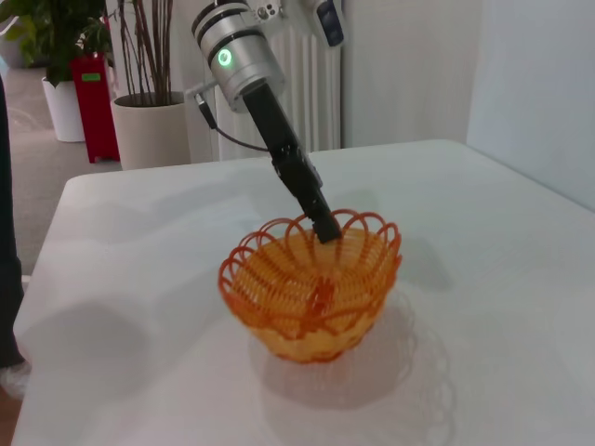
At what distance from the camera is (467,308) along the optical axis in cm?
45.8

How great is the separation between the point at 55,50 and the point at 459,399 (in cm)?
330.3

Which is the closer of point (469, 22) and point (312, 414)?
point (312, 414)

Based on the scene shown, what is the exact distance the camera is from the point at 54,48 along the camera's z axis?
3.117 m

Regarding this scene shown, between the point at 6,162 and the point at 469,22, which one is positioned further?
the point at 6,162

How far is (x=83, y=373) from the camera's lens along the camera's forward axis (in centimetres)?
40.0

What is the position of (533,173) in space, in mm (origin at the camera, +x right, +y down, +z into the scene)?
(291, -65, 719)

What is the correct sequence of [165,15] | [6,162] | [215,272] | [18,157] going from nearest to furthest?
[215,272], [6,162], [165,15], [18,157]

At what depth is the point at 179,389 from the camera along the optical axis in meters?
0.380

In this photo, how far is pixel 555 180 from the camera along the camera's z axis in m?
0.680

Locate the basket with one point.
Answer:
(311, 289)

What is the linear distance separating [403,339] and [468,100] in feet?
2.093

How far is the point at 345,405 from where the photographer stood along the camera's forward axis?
0.360 m

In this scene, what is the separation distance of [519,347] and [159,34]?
2.137 meters

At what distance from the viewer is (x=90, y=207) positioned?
0.688 meters

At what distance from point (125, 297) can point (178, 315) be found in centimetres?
6.0

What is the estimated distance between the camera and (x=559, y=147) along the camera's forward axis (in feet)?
2.189

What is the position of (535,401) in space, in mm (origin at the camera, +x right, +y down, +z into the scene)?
(146, 112, 358)
